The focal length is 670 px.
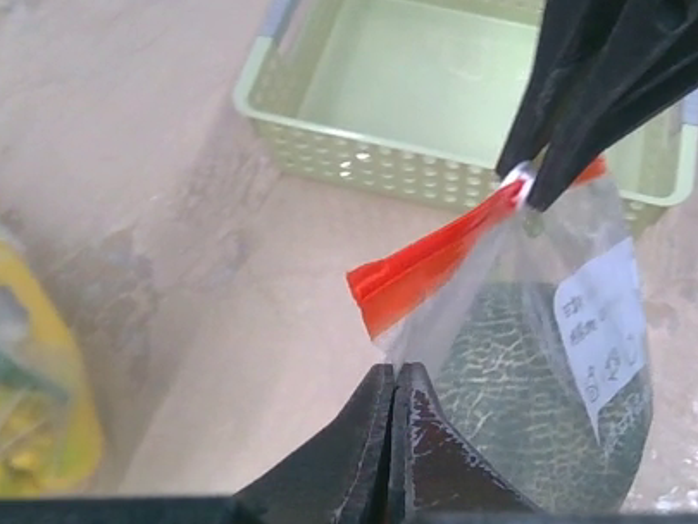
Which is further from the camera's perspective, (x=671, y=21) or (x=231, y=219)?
(x=231, y=219)

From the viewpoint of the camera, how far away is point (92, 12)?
596 mm

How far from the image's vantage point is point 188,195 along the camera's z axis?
51.2 cm

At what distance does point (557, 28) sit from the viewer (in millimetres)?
178

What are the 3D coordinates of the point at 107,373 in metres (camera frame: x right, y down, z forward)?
(-0.156, 0.073, 0.459)

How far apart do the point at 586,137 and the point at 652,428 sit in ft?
0.95

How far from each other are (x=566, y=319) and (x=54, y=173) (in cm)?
43.0

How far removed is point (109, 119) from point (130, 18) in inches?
4.14

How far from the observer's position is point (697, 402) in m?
0.41

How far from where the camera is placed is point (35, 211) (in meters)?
0.52

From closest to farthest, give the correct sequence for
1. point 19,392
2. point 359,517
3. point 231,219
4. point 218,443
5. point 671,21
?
point 359,517
point 671,21
point 19,392
point 218,443
point 231,219

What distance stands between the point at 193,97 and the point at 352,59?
0.13 meters

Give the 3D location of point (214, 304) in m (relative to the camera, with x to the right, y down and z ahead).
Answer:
(-0.090, 0.029, 0.473)

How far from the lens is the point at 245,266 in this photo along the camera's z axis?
484 mm

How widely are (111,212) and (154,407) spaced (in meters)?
0.15

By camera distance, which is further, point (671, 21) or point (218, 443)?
point (218, 443)

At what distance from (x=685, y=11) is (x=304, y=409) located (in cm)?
34.3

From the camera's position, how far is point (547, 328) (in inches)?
8.88

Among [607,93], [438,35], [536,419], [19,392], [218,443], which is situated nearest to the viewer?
[607,93]

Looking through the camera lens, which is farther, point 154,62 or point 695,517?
point 154,62

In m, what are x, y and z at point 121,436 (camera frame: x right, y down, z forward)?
(-0.142, 0.110, 0.441)

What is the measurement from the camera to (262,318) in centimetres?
46.6

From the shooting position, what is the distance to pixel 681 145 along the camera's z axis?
0.40 metres
